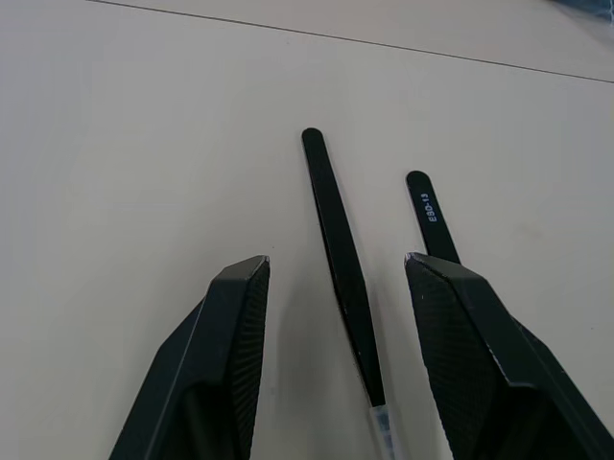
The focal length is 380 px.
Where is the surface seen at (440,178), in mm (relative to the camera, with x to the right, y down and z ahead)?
(56, -21, 157)

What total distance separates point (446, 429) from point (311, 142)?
0.113 meters

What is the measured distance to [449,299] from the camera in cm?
7.2

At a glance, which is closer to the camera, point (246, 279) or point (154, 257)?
point (246, 279)

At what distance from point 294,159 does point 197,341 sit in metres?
0.105

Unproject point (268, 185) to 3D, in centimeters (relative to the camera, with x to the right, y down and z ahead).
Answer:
(-1.5, -1.7, 14.8)

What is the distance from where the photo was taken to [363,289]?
0.123 m

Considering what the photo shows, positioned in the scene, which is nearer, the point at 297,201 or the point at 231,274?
the point at 231,274

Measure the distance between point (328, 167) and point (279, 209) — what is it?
2.6 centimetres

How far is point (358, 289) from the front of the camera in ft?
0.404

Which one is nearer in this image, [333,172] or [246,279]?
[246,279]

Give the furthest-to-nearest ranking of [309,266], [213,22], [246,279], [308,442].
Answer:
1. [213,22]
2. [309,266]
3. [308,442]
4. [246,279]

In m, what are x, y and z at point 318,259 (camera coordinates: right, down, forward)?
(0.004, 0.011, 0.133)

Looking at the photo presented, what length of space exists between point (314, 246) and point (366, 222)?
0.023m

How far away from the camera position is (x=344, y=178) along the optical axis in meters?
0.153

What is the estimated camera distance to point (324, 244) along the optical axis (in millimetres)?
135

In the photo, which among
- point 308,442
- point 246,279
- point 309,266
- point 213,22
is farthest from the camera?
point 213,22

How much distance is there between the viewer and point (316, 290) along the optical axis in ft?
0.411

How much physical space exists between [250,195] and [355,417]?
85 millimetres

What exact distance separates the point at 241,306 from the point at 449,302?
3.9cm

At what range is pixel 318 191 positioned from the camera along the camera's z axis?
0.462 ft

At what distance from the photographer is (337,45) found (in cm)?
19.6

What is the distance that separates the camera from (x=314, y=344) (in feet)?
0.377
